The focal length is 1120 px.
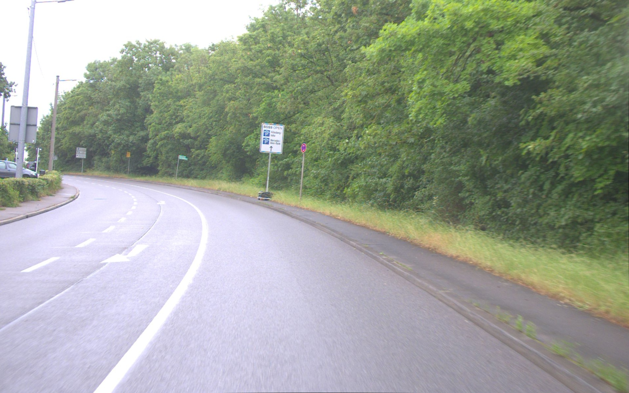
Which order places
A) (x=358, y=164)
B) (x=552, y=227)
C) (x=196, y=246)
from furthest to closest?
(x=358, y=164) > (x=196, y=246) > (x=552, y=227)

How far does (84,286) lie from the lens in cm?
1505

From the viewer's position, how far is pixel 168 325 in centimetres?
1146

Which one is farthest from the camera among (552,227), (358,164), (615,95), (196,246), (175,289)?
(358,164)

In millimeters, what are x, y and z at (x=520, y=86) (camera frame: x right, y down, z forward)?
(3775, -1911, 20355)

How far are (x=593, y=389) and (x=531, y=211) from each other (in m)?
14.9

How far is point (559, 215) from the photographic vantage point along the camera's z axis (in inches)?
823

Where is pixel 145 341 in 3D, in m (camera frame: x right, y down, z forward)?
(-1.54, 1.36, 10.35)

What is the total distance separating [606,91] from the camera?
18.4m

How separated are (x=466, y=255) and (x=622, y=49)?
4.46 meters

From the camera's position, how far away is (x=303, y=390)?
8.05m

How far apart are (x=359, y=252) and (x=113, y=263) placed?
19.1 feet

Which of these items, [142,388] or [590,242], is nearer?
[142,388]

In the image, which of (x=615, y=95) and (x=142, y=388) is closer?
(x=142, y=388)

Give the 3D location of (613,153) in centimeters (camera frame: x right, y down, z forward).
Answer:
(497, -64, 1852)

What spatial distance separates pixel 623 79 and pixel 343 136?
1437 inches

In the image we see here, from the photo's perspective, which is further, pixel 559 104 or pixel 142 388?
pixel 559 104

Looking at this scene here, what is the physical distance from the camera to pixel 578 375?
8.15 meters

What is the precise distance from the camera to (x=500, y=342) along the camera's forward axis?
10.4 meters

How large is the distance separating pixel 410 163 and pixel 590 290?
26979mm

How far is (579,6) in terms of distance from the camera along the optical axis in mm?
20509

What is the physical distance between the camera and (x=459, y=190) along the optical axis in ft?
102

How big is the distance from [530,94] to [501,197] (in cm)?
512
